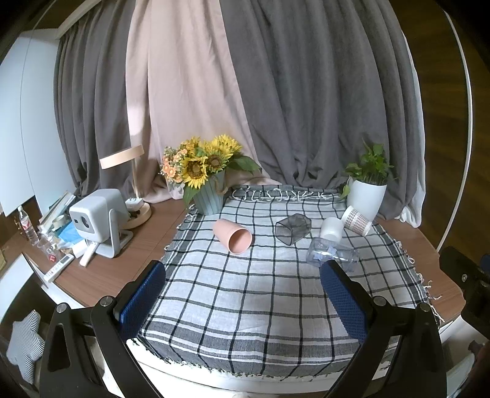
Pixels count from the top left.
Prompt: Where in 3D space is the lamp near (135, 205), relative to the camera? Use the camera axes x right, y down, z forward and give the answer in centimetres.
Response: [-43.5, -1.1, 67.5]

